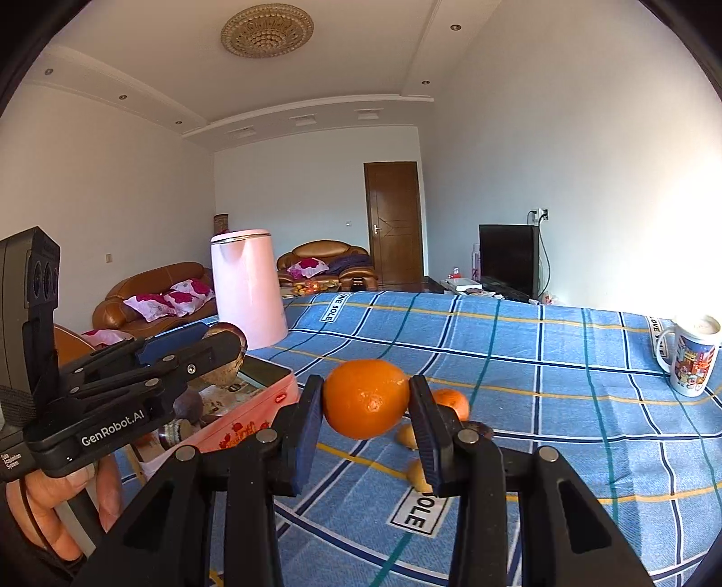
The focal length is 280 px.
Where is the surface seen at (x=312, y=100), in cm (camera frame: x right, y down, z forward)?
(-69.6, -282.5, 288.8)

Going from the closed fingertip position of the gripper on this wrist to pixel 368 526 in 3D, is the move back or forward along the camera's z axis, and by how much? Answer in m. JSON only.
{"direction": "forward", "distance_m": 0.021}

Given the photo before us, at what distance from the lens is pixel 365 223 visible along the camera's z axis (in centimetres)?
431.5

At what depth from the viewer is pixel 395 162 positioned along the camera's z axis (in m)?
4.062

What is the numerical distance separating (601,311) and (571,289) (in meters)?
1.195

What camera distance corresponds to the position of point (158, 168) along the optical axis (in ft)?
8.116

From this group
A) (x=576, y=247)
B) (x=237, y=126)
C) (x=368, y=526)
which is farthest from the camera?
(x=237, y=126)

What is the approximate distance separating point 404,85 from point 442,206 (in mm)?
1710

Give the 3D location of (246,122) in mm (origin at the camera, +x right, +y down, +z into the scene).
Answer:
(-1696, -2704, 3039)

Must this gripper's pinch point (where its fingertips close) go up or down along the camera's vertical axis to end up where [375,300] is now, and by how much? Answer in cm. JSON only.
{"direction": "up", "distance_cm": 5.7}

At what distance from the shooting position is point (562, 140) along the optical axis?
1014 millimetres

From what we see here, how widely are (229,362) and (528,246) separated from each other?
166.3cm

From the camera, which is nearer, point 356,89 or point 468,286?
point 468,286

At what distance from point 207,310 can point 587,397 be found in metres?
2.774

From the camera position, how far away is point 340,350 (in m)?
0.449

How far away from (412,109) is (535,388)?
4225mm

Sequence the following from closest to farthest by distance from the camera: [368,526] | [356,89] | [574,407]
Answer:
1. [368,526]
2. [574,407]
3. [356,89]

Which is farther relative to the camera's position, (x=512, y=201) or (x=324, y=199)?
(x=324, y=199)

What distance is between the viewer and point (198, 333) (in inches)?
6.80

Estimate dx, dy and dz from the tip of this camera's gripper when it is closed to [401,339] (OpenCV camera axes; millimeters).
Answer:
(59, 10, 319)

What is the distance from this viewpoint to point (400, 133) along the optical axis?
3895 millimetres

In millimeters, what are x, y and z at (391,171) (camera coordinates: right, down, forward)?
(441, -2269, 4111)

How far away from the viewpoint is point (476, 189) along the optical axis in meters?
2.313

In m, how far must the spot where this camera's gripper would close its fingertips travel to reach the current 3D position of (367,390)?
0.029

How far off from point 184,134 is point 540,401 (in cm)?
473.1

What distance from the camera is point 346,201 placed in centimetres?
419.1

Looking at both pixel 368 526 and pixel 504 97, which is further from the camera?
pixel 504 97
